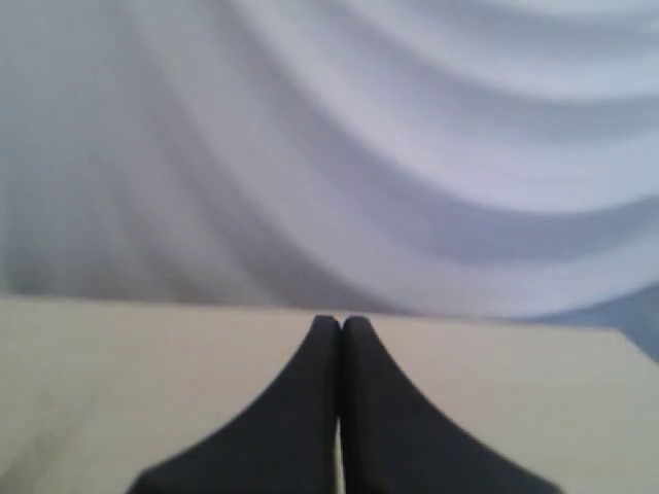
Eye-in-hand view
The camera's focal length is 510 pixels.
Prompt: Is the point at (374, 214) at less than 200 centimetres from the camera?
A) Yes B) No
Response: A

